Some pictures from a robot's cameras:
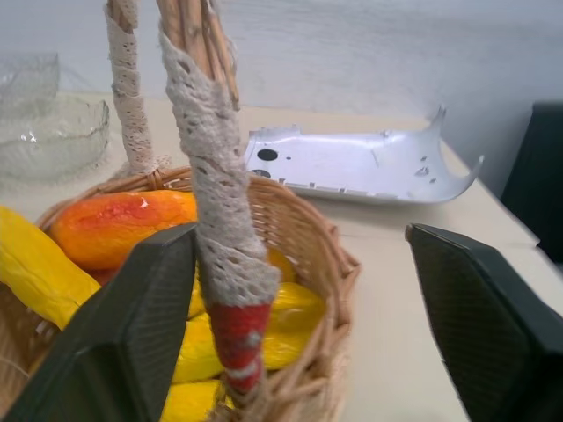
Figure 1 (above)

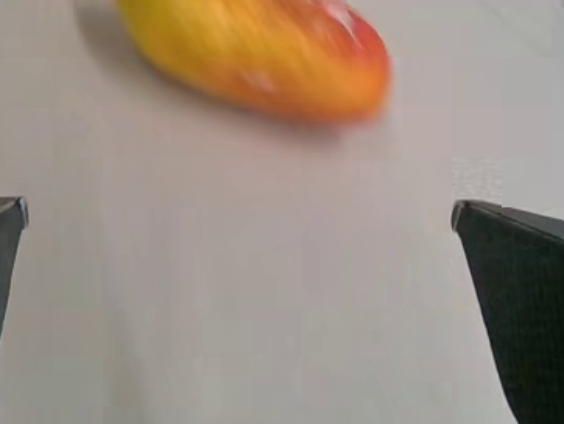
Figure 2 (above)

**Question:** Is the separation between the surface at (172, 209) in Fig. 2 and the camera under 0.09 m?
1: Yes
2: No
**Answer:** 2

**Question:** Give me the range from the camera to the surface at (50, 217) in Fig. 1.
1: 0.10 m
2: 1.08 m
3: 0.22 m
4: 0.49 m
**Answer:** 3

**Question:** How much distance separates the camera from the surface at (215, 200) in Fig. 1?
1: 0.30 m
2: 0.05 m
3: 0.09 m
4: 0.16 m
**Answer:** 3

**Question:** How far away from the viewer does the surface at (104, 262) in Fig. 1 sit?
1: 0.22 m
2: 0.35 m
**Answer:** 1

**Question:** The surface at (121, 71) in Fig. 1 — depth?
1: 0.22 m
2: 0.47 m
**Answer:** 1

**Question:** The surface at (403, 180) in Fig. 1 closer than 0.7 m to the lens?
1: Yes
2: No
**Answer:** 1

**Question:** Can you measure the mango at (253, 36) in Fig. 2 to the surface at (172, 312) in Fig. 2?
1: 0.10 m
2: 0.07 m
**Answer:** 1

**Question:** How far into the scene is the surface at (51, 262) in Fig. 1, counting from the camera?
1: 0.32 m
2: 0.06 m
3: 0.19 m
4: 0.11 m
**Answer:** 3

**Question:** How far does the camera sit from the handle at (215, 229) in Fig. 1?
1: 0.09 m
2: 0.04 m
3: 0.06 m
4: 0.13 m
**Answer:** 1

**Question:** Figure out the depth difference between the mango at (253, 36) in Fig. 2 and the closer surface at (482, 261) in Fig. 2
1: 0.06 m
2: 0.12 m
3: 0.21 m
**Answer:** 2

